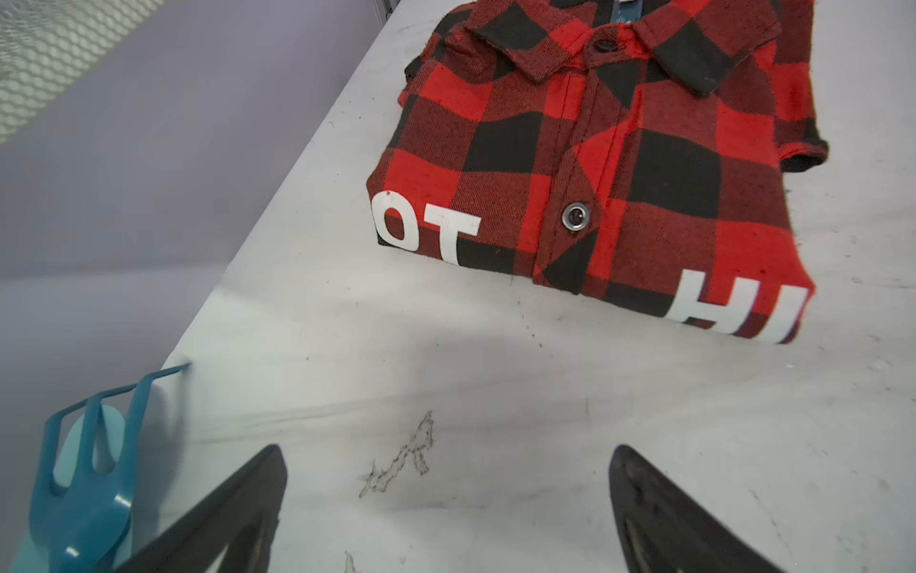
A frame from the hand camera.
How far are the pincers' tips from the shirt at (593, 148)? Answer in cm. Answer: 14.2
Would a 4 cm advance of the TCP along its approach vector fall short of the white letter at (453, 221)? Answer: yes
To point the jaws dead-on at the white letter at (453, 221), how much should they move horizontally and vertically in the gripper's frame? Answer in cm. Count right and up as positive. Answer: [0.3, 4.0]
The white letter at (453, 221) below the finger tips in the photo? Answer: no
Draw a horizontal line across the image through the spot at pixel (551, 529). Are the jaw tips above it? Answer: yes
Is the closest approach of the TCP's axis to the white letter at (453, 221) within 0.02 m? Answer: no
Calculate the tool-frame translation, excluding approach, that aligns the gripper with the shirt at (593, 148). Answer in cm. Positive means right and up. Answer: [6.9, 7.3]
